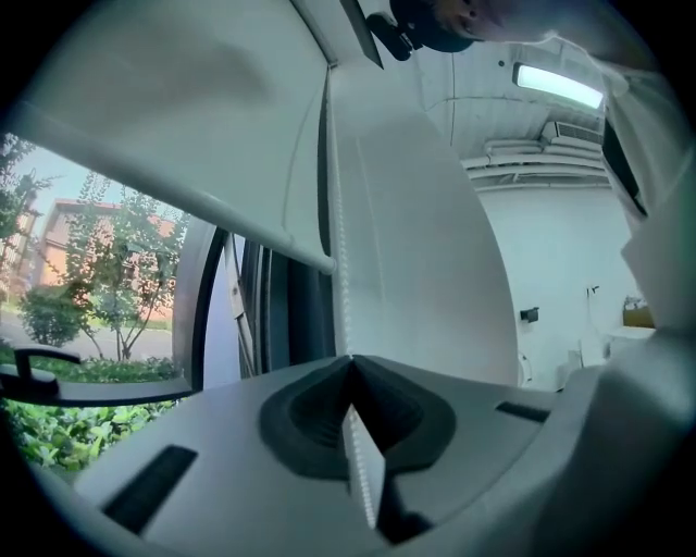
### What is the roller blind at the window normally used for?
It is used to block sunlight and give privacy.

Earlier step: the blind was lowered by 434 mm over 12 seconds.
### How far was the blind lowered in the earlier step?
434 mm

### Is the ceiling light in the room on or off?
The ceiling light is on.

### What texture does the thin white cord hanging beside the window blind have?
Beaded, with small round bumps

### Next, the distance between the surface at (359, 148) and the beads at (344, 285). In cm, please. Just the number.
27.5

